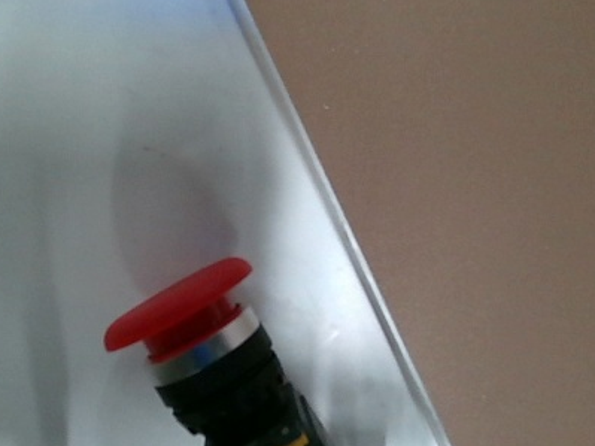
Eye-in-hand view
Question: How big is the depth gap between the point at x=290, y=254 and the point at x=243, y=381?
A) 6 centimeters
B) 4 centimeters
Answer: B)

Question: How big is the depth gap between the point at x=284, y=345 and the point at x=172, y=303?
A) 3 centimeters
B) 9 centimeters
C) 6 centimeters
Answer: A)

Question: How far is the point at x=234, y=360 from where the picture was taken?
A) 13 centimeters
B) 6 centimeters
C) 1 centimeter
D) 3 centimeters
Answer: A)

